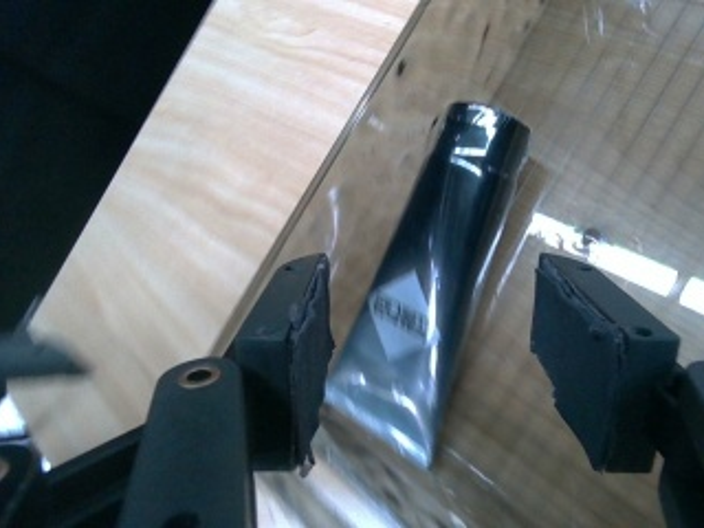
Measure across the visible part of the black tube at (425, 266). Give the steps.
Actual size: about 14.4 cm
Endpoints: (376, 433), (474, 104)
Size in pixels = sqrt((474 - 376)^2 + (433 - 104)^2) = 343 px
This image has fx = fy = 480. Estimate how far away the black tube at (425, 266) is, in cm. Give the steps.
Distance from the camera = focal length * actual size / size in pixels = 480 * 14.4 / 343 = 20.2 cm
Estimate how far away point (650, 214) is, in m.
0.19
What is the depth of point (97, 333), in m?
0.33
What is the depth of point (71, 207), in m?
1.09
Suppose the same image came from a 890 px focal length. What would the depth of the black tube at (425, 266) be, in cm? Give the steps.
Distance from the camera = focal length * actual size / size in pixels = 890 * 14.4 / 343 = 37.4 cm
